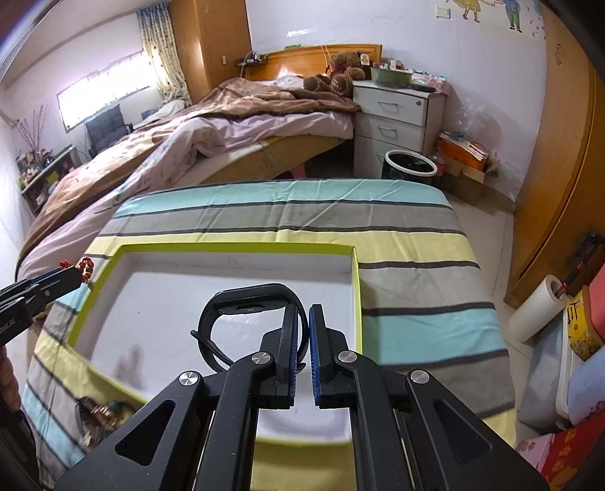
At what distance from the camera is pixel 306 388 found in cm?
14.6

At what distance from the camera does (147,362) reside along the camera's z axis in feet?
0.523

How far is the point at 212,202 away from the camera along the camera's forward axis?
1.055 feet

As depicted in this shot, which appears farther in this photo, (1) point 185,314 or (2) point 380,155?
(2) point 380,155

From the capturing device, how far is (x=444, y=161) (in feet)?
3.277

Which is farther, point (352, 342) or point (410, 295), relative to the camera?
point (410, 295)

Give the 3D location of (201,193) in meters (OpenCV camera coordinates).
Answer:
(-0.160, -0.097, 0.342)

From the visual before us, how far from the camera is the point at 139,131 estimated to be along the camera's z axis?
1.394 meters

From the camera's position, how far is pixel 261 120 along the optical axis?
0.843 metres

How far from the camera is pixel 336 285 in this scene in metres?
0.204

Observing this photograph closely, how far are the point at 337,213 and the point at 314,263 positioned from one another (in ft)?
0.311

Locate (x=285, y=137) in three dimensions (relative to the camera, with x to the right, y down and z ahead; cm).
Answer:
(-6.4, -48.1, 87.7)

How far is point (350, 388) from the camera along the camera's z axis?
0.064 metres

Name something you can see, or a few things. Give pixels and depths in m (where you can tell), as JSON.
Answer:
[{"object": "black wristband", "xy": [246, 308], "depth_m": 0.128}, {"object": "red bracelet", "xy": [87, 267]}, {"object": "tray", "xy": [235, 247], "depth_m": 0.212}]

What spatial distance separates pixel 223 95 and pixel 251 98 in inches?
34.19

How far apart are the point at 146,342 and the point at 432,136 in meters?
1.341

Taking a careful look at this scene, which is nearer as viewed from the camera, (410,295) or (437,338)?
(437,338)

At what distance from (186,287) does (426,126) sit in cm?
113.1
